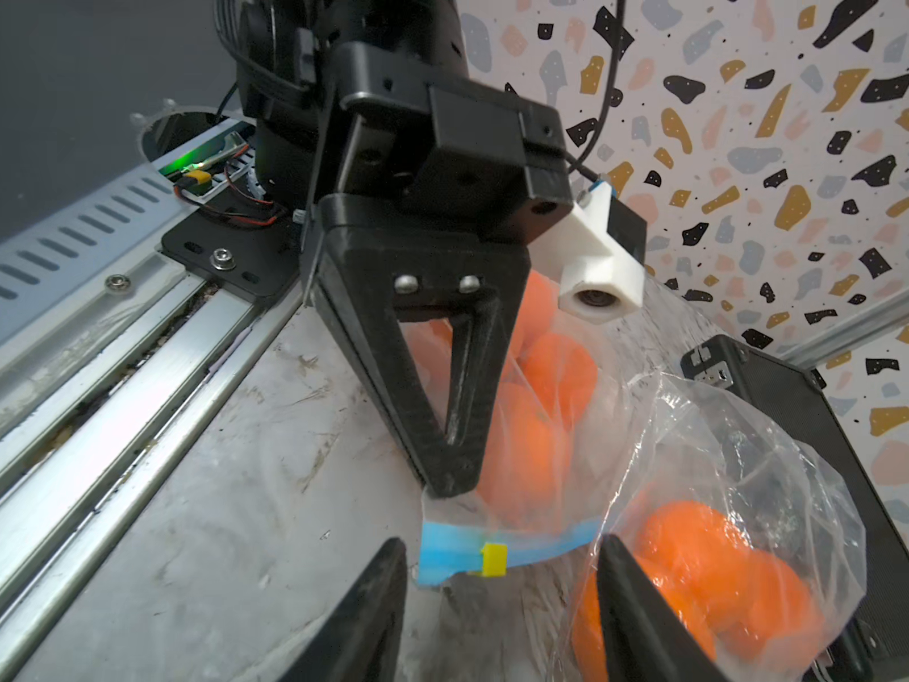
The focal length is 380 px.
**Question:** If only the right half of the picture were blacked out, would the black case near (895, 640) be mostly blacked out too?
A: no
B: yes
**Answer:** B

**Question:** Which half of the photo would you search to find the orange near (691, 538), right or left?
A: right
B: left
**Answer:** A

**Question:** Which side of the orange near (691, 538) would you tap to send it toward the middle of the picture, left or right?
A: left
B: right
**Answer:** B

**Question:** Which way, right or left, should the robot turn its wrist to bring the black case near (895, 640) to the middle of the picture?
A: right
B: left
**Answer:** A

